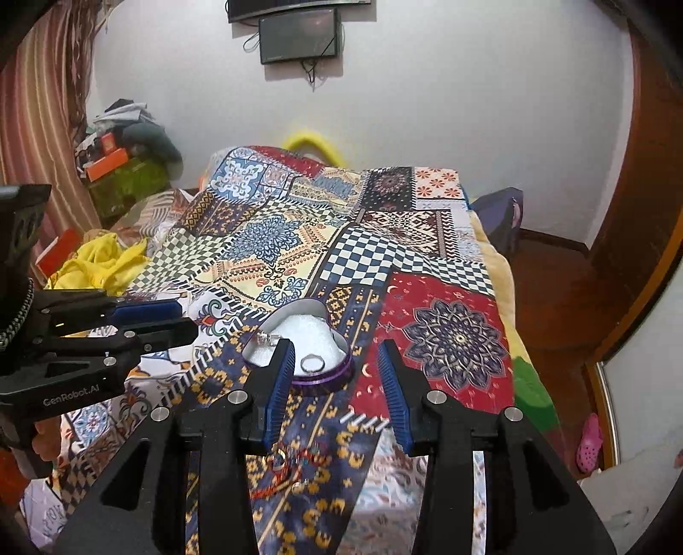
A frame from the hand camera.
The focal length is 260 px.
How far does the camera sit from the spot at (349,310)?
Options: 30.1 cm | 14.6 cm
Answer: 30.1 cm
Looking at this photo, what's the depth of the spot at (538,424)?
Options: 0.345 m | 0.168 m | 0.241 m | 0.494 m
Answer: 0.168 m
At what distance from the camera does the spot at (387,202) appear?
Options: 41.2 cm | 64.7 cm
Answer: 64.7 cm
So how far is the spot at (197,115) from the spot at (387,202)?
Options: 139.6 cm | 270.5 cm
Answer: 139.6 cm
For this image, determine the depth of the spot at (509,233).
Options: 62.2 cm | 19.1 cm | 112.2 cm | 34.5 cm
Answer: 112.2 cm
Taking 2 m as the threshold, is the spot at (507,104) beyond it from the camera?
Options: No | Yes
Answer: No
